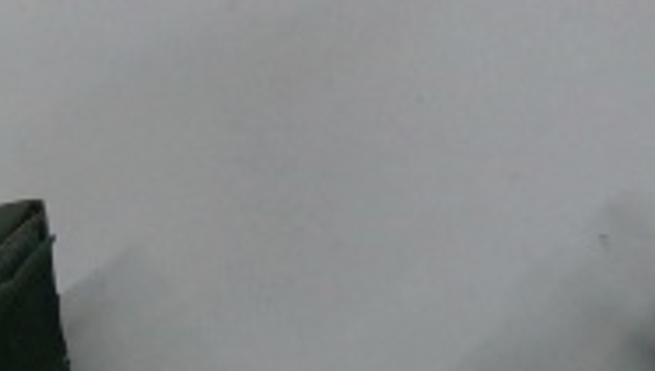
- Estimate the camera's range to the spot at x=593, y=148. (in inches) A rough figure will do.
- About 5 inches
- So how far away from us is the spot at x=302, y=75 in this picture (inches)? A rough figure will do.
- About 5 inches
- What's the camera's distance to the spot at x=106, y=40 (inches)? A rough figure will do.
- About 5 inches
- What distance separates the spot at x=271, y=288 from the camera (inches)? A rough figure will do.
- About 4 inches
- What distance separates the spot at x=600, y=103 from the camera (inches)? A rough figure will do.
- About 5 inches
